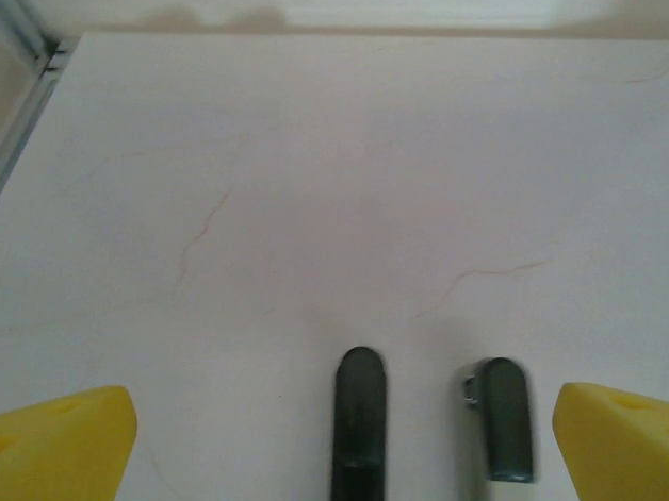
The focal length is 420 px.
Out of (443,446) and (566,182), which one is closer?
(443,446)

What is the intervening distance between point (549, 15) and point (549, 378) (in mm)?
396

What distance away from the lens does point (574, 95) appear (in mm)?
417

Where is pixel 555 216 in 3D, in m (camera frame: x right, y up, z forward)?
(0.187, 0.029, 0.350)

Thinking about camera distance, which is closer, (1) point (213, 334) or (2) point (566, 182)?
(1) point (213, 334)

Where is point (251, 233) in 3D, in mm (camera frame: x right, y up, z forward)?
(-68, 14, 349)

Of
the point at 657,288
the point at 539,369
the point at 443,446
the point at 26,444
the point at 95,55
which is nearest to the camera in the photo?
the point at 26,444

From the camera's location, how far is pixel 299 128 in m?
0.404

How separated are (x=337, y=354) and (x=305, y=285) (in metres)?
0.059

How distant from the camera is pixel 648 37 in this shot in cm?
46.5

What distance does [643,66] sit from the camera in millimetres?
435

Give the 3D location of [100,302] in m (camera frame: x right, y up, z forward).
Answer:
(-0.181, -0.040, 0.323)

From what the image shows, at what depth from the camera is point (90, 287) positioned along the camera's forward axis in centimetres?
32.9

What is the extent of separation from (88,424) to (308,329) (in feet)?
0.762

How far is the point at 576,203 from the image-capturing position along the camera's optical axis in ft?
1.169

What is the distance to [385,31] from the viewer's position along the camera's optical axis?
473 millimetres

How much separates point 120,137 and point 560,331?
1.383 feet

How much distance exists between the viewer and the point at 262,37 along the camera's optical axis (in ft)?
1.544

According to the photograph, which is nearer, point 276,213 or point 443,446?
point 443,446

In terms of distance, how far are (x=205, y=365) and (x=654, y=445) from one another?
0.912ft

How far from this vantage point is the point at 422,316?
0.312 meters

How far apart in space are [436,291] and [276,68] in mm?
293

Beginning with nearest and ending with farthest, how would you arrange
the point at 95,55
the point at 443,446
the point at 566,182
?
the point at 443,446, the point at 566,182, the point at 95,55
